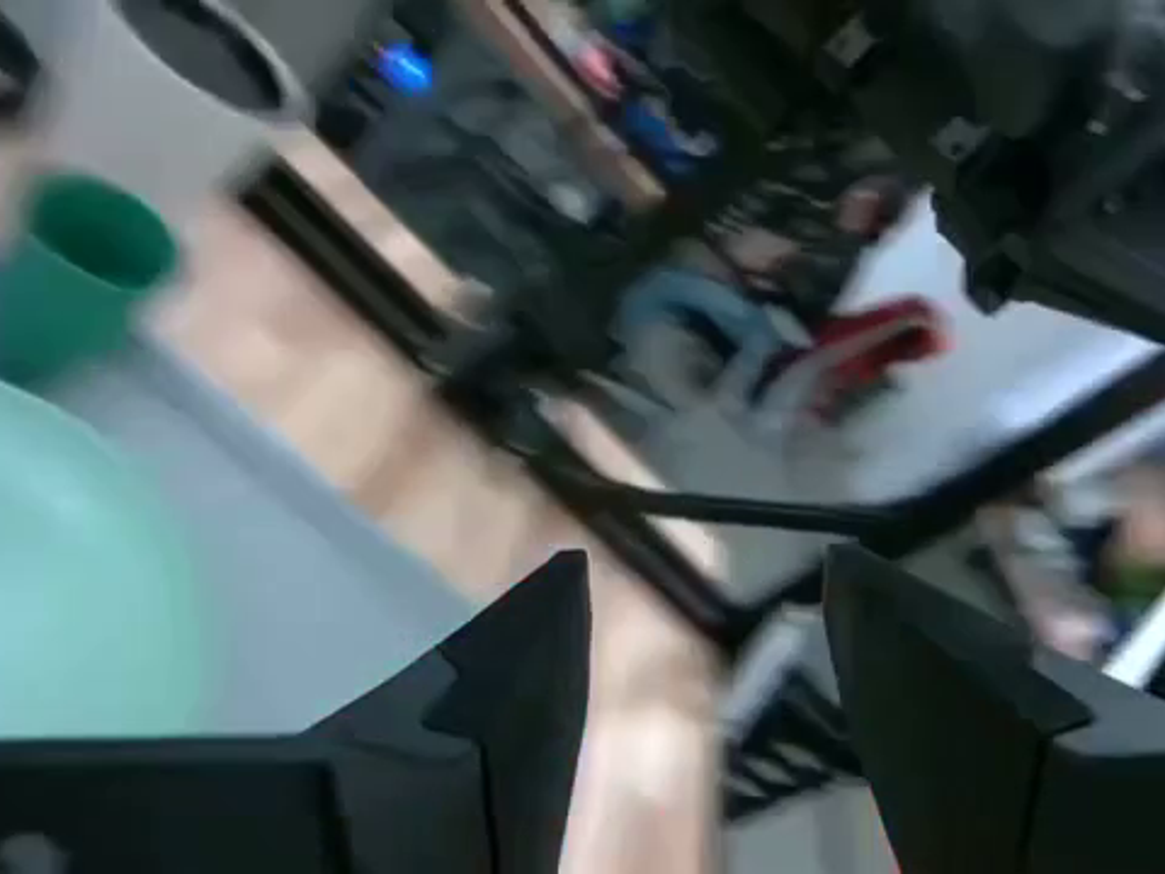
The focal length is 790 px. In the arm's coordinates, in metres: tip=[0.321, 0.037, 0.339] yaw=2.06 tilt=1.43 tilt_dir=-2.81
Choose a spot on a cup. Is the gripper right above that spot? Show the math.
Cup: pixel (122, 241)
Going straight down, the gripper lands: below the image
Error right in the image: about -0.155 m
Error up in the image: about 0.333 m
Image right, in the arm's axes = (cos(yaw), sin(yaw)) = (cos(2.06), sin(2.06)) = (-0.470, 0.883)
Image up, in the arm's axes = (-sin(yaw), cos(yaw)) = (-0.883, -0.470)
Move = error right * image right + error up * image up = -0.155 * (-0.470, 0.883) + 0.333 * (-0.883, -0.470) = (-0.221, -0.293) m
New position = tip + move = (0.321, 0.037) + (-0.221, -0.293) = (0.100, -0.256) m
Length of the move = sqrt((-0.221)^2 + (-0.293)^2) = 0.367 m
Lined up (within 0.02 m)? 0.367 >= 0.02, so no
